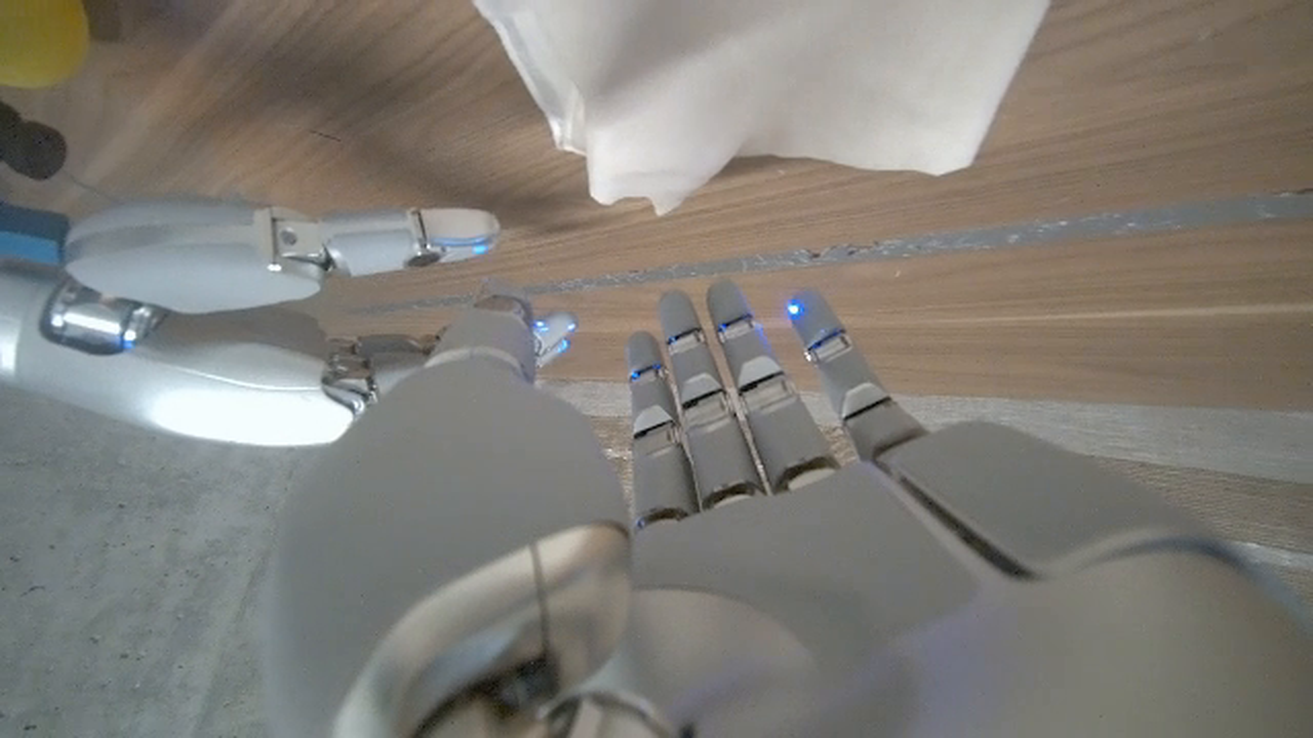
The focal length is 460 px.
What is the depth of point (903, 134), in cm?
19.9
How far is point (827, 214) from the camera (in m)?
0.265
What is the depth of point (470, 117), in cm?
25.6
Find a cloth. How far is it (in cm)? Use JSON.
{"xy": [682, 85], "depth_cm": 18.3}
